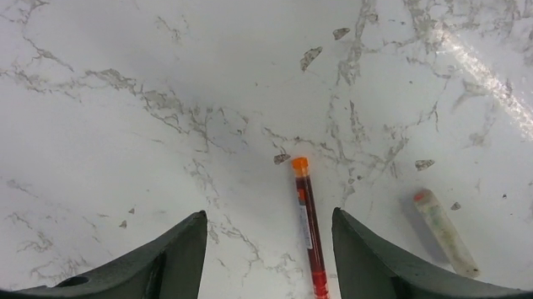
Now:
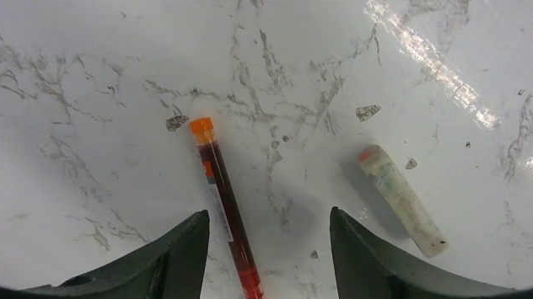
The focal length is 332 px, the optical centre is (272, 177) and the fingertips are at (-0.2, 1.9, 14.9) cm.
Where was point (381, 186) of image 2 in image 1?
[429, 221]
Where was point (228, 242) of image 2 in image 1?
[308, 248]
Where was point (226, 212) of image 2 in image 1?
[310, 227]
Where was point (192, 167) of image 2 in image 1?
[288, 191]
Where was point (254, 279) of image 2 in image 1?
[322, 279]
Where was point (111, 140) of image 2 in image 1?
[233, 166]
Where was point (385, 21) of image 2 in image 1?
[444, 100]
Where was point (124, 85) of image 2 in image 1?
[248, 130]
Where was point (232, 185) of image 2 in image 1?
[316, 207]
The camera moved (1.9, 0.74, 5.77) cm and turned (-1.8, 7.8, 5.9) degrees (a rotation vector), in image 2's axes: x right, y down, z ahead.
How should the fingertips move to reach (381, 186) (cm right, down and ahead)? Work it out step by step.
Same point in image 1: (429, 221)
Lens distortion: small
Corrected for the turn = (429, 221) rotated by (1.8, -7.8, -5.9) degrees = (379, 195)
Disparity in y = 195 - 186 = 9 px, too small to triangulate
Depth by eye: about 13.8 cm
Right of the camera = (x - centre x) * depth / focal length = (381 - 272) * 13.8 / 332 = 4.5 cm
Down from the camera = (y - centre y) * depth / focal length = (186 - 177) * 13.8 / 332 = 0.4 cm
From the fingertips = (right, down, depth) - fingertips = (4.5, 0.4, 13.8) - (-0.2, 1.9, 14.9) = (4.7, -1.5, -1.1) cm
Between the fingers? maybe
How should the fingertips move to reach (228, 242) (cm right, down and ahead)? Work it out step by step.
Same point in image 1: (308, 248)
Lens distortion: small
Corrected for the turn = (308, 248) rotated by (1.8, -7.8, -5.9) degrees = (269, 235)
Disparity in x = 269 - 228 = 41 px
Pixels from centre = 269 - 272 = -3 px
Depth = (focal length * move right - pixels from centre * move ahead) / disparity = (332 * 1.9 - (-3) * 5.77) / 41 = (630.8 - (-17.31)) / 41 = 648.11 / 41 = 15.8 cm
Right of the camera = (x - centre x) * depth / focal length = (228 - 272) * 15.8 / 332 = -2.1 cm
Down from the camera = (y - centre y) * depth / focal length = (242 - 177) * 15.8 / 332 = 3.1 cm
From the fingertips = (right, down, depth) - fingertips = (-2.1, 3.1, 15.8) - (-0.2, 1.9, 14.9) = (-1.9, 1.2, 0.9) cm
Between the fingers? maybe
